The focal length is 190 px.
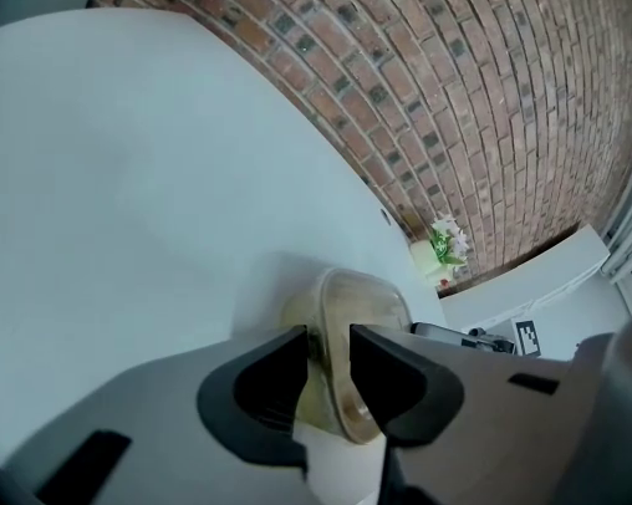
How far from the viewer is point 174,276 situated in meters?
0.098

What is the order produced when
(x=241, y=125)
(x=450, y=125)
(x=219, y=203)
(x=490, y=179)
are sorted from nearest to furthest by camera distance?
(x=219, y=203) < (x=241, y=125) < (x=450, y=125) < (x=490, y=179)

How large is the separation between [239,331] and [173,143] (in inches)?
6.11

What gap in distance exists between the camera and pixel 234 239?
0.140 m

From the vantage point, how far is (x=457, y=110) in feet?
1.080

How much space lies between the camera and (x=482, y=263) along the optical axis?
915 mm

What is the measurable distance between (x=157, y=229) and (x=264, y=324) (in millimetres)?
95

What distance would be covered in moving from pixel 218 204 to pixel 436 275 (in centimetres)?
75.2

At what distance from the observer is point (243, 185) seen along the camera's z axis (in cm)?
16.7

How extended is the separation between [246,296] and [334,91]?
1.528ft

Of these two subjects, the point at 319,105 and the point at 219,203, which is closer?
the point at 219,203

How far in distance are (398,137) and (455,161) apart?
218mm

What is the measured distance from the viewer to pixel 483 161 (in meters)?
0.429

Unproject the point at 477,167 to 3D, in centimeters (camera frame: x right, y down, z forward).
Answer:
(53.2, -27.3, 45.3)

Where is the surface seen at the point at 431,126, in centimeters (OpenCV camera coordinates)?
(30.5, -33.5, 38.0)

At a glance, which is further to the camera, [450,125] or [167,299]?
[450,125]

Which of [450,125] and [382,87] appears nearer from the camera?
[382,87]

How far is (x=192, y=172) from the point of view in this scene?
129 mm

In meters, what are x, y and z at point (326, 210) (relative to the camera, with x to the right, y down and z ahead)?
(0.015, -0.062, 0.273)

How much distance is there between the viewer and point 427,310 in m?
0.504

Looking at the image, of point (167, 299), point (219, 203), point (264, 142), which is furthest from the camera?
point (264, 142)

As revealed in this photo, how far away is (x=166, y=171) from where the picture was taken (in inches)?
4.39

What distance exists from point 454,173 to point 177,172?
0.696 m
